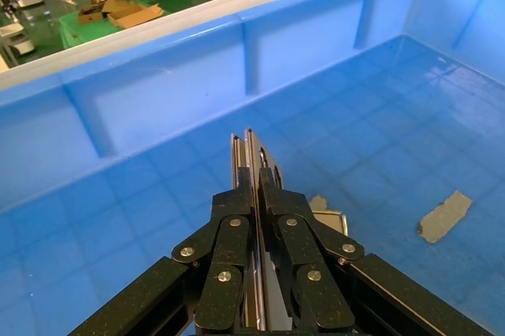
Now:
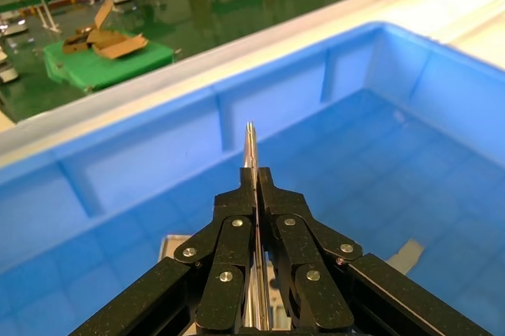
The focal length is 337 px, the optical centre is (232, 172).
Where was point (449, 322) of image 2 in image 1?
on the gripper
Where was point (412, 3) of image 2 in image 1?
out of view
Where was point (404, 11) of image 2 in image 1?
out of view
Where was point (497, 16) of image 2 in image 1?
out of view
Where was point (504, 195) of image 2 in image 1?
out of view
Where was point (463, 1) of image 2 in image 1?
out of view
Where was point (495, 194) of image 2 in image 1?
out of view
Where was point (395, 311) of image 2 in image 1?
on the gripper
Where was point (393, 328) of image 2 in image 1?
on the gripper
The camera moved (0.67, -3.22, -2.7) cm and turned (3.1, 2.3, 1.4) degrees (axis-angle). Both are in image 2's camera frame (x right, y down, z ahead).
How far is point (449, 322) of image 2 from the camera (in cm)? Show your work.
In image 1: it moves with the camera, so can't triangulate
Depth by eye ≈ 7.7 cm
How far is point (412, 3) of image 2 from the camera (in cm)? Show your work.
In image 1: out of view, so can't triangulate
Depth by eye ≈ 61.0 cm
